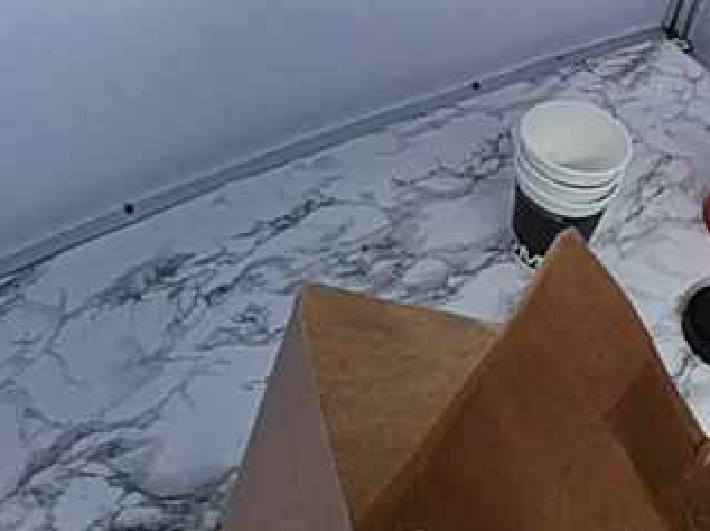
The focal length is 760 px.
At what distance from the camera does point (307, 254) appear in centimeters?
67.4 cm
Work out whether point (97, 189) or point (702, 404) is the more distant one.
Point (97, 189)
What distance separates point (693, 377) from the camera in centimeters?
58.8 cm
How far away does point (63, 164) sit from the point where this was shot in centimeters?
65.8 cm
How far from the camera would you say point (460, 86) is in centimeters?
84.3 cm
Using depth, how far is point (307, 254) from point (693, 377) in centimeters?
35.2 cm
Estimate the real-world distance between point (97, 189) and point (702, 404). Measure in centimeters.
57.8 cm
